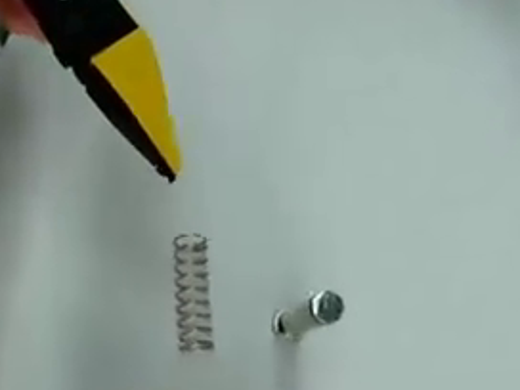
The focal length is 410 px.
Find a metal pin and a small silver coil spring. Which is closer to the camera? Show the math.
Metal pin: pixel (324, 308), depth ≈ 12.6 cm
Small silver coil spring: pixel (192, 270), depth ≈ 18.9 cm
Compare the depths: 12.6 < 18.9
Answer: metal pin
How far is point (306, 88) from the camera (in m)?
0.232
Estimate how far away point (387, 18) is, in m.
0.266
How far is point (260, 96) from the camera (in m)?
0.228
